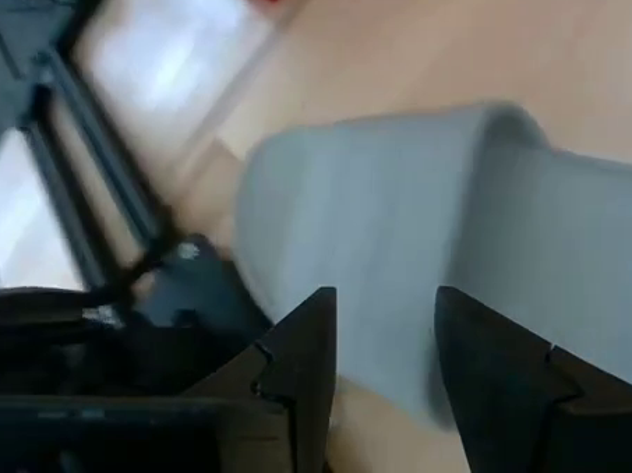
Fingertips: closer than 1.7 cm to the grey slide at x=398, y=205?
1. Yes
2. No
=> 2. No
